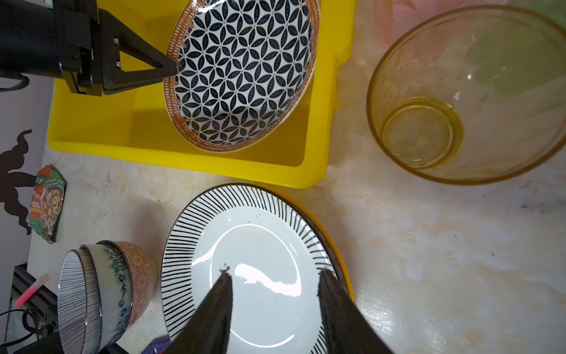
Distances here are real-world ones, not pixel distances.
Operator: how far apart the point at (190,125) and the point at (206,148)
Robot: about 5.1 centimetres
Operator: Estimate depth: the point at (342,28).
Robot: about 11.8 centimetres
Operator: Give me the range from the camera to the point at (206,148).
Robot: about 22.3 centimetres
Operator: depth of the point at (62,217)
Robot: about 43.1 centimetres
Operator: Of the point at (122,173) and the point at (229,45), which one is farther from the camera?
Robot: the point at (122,173)
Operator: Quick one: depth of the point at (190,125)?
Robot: about 25.1 centimetres
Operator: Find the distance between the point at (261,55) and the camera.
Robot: about 24.2 centimetres
